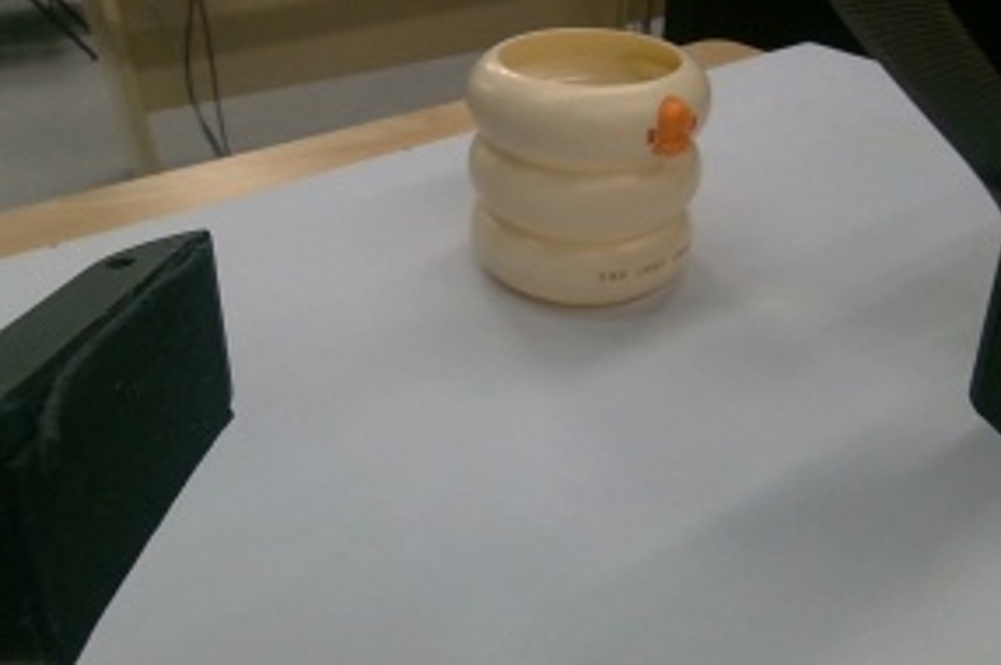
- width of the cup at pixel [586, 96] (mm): 96
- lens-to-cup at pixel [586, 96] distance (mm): 285
